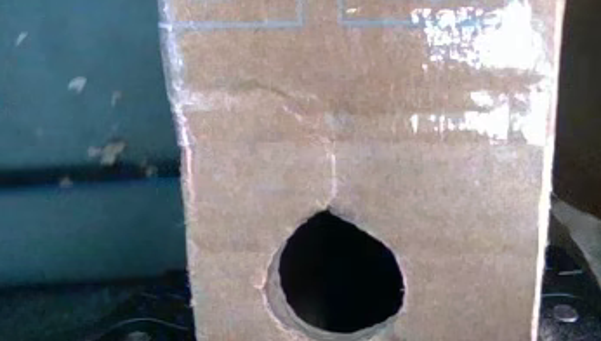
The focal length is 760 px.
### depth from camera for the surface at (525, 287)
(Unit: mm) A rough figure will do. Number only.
104

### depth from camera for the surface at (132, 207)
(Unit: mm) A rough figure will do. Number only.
289

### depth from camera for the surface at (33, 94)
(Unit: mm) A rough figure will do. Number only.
284

